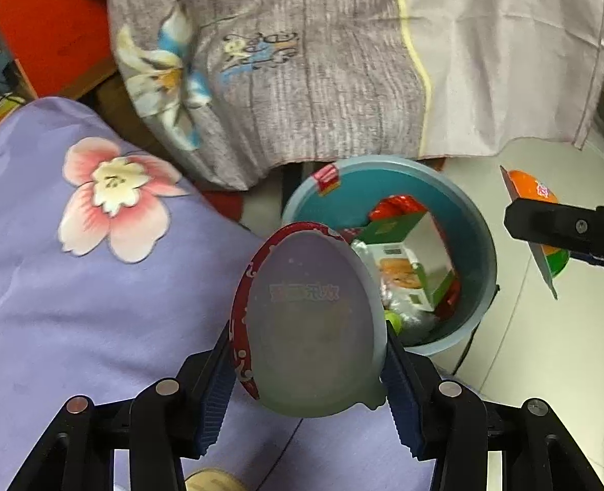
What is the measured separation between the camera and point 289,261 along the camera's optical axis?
115 millimetres

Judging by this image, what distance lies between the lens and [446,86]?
1.351ft

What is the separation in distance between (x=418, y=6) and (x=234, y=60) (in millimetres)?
297

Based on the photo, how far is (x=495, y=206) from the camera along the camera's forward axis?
33.79 inches

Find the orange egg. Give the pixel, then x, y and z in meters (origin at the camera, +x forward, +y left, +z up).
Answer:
(528, 185), at (0.122, -0.110, 0.030)

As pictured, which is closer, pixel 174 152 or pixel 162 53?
pixel 162 53

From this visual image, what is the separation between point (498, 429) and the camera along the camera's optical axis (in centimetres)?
6.0

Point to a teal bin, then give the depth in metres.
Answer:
(474, 231), 0.322 metres

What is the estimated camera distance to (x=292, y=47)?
15.42 inches

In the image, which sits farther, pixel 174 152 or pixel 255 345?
pixel 174 152

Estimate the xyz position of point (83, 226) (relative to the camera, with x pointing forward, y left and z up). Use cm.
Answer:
(23.3, 19.7, 1.8)

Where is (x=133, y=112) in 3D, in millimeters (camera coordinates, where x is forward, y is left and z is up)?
(470, 302, 239)

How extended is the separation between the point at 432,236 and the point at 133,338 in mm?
312

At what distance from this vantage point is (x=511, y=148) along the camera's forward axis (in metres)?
0.997

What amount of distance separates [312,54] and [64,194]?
34.9 centimetres

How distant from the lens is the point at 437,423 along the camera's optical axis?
6.5cm

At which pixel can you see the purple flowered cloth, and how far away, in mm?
[60,287], 211 mm

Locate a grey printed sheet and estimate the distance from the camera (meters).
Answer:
(316,47), 0.377 meters

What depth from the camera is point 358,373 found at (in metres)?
0.096

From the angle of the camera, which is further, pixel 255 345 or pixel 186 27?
pixel 186 27

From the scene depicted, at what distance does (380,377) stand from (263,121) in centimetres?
34.2
